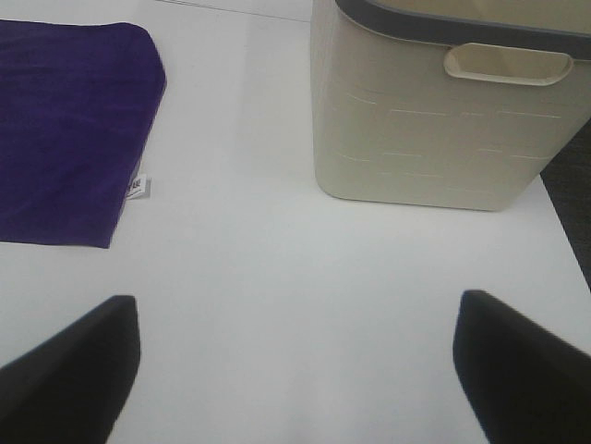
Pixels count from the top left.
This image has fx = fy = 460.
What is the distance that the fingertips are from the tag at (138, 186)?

About 36.9 centimeters from the tag at (138, 186).

